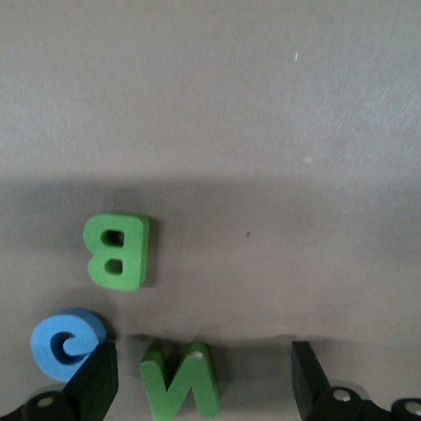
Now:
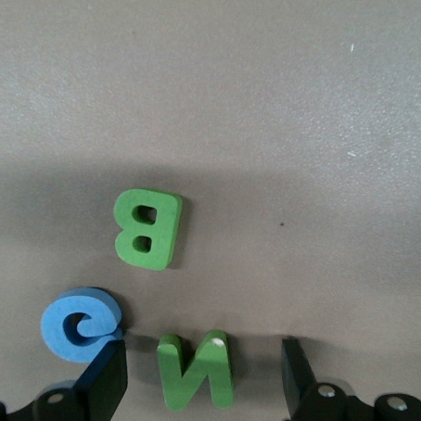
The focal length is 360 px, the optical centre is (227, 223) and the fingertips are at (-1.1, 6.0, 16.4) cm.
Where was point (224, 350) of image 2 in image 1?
[205, 362]
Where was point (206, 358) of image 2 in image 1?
[188, 371]
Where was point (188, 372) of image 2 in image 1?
[172, 386]
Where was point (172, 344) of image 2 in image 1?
[154, 361]
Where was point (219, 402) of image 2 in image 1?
[205, 413]
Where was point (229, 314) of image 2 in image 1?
[208, 326]
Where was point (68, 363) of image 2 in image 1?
[57, 381]
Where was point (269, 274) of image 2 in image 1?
[241, 283]
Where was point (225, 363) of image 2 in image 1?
[207, 374]
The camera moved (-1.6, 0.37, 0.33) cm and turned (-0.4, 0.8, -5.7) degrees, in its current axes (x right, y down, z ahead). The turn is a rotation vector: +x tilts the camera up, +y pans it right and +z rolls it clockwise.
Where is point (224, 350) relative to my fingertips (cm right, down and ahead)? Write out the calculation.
Match in image 1: (205, 362)
Lens distortion: small
Corrected for the turn = (205, 362) rotated by (0.4, -0.8, 5.7) degrees = (186, 356)
Shift in x = 186 - 224 = -38 px
Pixels from centre = 186 - 227 = -41 px
Depth = (focal length * move right - pixels from centre * move ahead) / shift = (360 * (-1.6) - (-41) * 0.33) / (-38) = (-576 - (-13.53)) / (-38) = -562.47 / (-38) = 14.8 cm
Right of the camera = (x - centre x) * depth / focal length = (224 - 227) * 14.8 / 360 = -0.1 cm
Down from the camera = (y - centre y) * depth / focal length = (350 - 223) * 14.8 / 360 = 5.2 cm
From the fingertips = (right, down, depth) - fingertips = (-0.1, 5.2, 14.8) - (-1.1, 6.0, 16.4) = (1.0, -0.8, -1.6) cm
Between the fingers? yes
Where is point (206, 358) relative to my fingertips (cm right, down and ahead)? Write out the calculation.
Match in image 1: (188, 371)
Lens distortion: small
Corrected for the turn = (188, 371) rotated by (0.4, -0.8, 5.7) degrees = (169, 364)
Shift in x = 169 - 206 = -37 px
Pixels from centre = 169 - 227 = -58 px
Depth = (focal length * move right - pixels from centre * move ahead) / shift = (360 * (-1.6) - (-58) * 0.33) / (-37) = (-576 - (-19.14)) / (-37) = -556.86 / (-37) = 15.1 cm
Right of the camera = (x - centre x) * depth / focal length = (206 - 227) * 15.1 / 360 = -0.9 cm
Down from the camera = (y - centre y) * depth / focal length = (358 - 223) * 15.1 / 360 = 5.7 cm
From the fingertips = (right, down, depth) - fingertips = (-0.9, 5.7, 15.1) - (-1.1, 6.0, 16.4) = (0.2, -0.3, -1.3) cm
Between the fingers? yes
